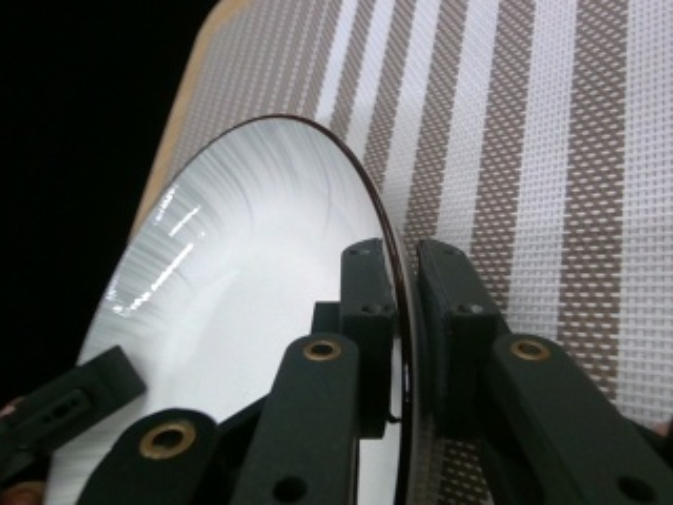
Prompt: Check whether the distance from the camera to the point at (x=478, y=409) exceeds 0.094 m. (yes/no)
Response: No.

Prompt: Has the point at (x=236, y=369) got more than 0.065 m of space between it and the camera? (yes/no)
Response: Yes.

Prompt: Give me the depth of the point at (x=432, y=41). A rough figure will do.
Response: 0.15 m.

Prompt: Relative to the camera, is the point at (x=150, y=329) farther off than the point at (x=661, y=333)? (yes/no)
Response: Yes.

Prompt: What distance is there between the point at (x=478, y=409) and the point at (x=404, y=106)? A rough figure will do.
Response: 0.10 m.

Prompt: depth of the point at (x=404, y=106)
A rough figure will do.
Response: 0.15 m.

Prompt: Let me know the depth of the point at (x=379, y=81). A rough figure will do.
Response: 0.16 m.

